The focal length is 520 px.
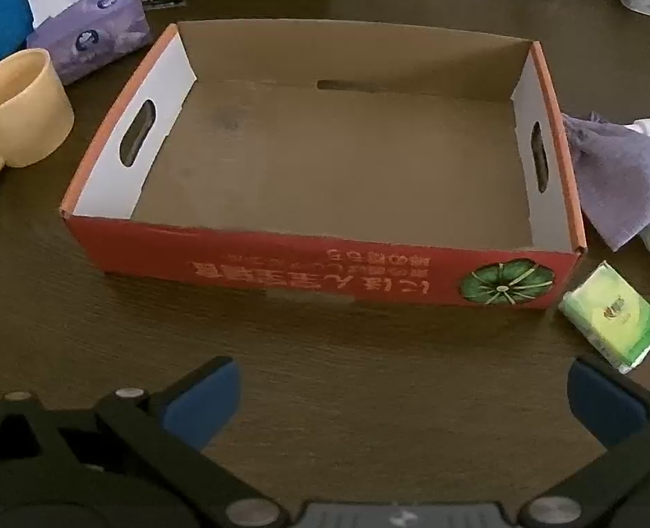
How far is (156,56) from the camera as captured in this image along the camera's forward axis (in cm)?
41.0

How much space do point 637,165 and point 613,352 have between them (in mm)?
145

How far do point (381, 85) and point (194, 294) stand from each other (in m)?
0.26

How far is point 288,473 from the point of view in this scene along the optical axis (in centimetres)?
28.9

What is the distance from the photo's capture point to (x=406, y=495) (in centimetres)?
27.5

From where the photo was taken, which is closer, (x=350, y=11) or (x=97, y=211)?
(x=97, y=211)

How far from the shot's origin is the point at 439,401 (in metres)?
0.31

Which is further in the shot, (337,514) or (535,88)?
(535,88)

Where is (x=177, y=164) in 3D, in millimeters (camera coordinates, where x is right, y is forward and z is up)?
(-128, 426, 83)

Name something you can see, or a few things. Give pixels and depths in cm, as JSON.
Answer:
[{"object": "yellow mug", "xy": [20, 114], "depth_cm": 39.9}, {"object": "purple tissue box", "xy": [90, 23], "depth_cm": 47.1}, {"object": "green tissue pack", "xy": [614, 316], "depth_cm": 30.2}, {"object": "purple cloth pouch", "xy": [631, 178], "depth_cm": 33.2}, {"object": "empty orange cardboard box", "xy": [313, 255], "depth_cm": 30.4}]

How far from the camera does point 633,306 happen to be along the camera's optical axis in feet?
0.99

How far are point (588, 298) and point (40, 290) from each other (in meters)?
0.41

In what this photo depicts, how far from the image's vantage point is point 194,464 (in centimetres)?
7.3

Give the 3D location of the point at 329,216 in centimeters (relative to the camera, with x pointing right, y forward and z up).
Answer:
(0.3, 38.7, 3.5)

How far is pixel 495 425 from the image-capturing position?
293mm

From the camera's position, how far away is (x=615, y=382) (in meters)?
0.10

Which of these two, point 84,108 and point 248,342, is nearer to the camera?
point 248,342

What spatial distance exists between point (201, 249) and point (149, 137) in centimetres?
15.8
